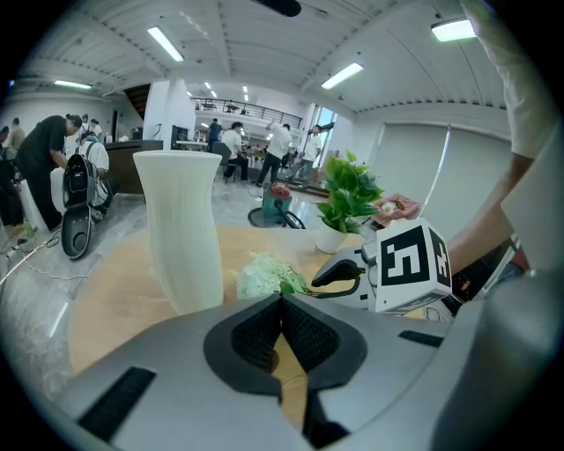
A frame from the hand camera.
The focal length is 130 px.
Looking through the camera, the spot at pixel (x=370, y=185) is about 0.4 m away.
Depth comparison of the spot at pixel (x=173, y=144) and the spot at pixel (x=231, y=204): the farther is the spot at pixel (x=173, y=144).
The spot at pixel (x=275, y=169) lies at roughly 2.8 m from the camera.
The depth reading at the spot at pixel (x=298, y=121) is 5.4 m.
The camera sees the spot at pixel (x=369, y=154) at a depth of 2.9 m.
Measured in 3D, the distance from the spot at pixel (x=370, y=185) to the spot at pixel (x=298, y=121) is 7.1 m.
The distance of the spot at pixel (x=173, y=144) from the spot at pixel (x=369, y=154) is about 5.6 m.
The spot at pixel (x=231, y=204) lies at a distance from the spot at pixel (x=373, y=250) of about 1.8 m.
